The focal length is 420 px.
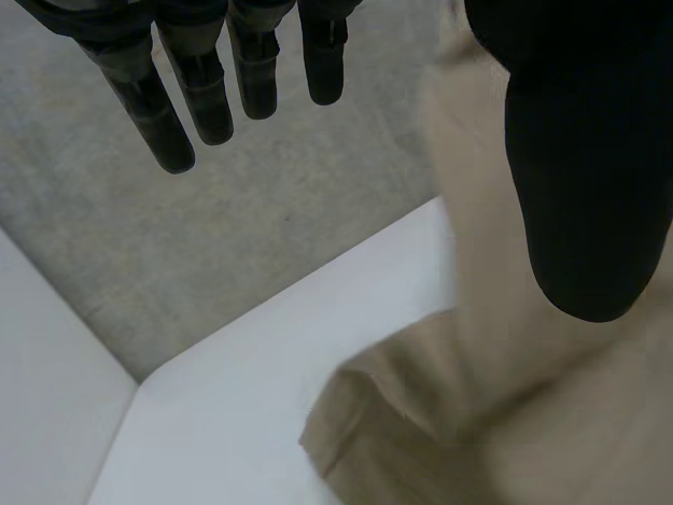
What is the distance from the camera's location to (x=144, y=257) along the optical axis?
25.99 inches

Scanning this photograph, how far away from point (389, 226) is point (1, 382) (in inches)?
22.16

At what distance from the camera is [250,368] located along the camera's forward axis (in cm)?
54.5

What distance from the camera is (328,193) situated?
2.269ft

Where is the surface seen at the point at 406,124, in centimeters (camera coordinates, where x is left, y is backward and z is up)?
(-11.4, -68.9, 20.8)

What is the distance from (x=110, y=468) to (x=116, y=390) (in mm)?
159

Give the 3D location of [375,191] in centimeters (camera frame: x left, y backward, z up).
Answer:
(-6.5, -70.6, 10.2)

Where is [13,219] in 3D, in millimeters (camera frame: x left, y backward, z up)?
(469, -609, 49)

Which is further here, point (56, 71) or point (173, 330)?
point (173, 330)

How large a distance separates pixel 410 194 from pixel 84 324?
567mm

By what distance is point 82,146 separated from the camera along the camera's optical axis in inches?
23.77

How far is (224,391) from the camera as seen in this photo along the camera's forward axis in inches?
20.92

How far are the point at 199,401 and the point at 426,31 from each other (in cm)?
63.4

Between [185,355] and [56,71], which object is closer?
[56,71]

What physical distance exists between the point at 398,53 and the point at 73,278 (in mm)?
612

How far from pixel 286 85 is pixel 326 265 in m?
0.290

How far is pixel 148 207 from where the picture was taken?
0.642m

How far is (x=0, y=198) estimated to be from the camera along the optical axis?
0.600 meters

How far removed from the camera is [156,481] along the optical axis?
0.436 m

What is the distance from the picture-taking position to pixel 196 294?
69.1 cm
